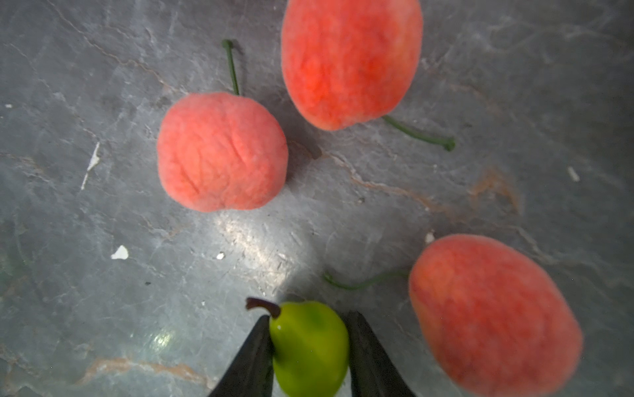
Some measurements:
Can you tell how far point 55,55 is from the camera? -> About 113 millimetres
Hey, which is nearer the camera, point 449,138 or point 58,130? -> Point 449,138
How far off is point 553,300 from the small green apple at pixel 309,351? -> About 68 millimetres
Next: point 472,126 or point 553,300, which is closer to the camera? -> Point 553,300
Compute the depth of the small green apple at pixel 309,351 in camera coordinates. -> About 73 millimetres
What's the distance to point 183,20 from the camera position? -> About 100 millimetres
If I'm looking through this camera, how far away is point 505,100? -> About 82 millimetres
